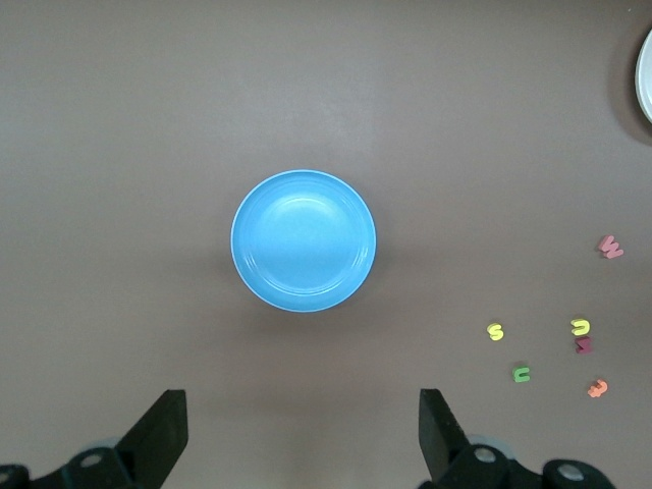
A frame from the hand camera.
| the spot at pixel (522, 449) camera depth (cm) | 64.3 |
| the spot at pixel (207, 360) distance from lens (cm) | 59.1 |
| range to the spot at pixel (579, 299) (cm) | 59.9 |
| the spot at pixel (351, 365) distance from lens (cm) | 60.3 |
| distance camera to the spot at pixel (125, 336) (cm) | 58.0 |
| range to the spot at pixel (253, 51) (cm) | 51.7 |
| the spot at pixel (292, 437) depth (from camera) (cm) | 62.1 |
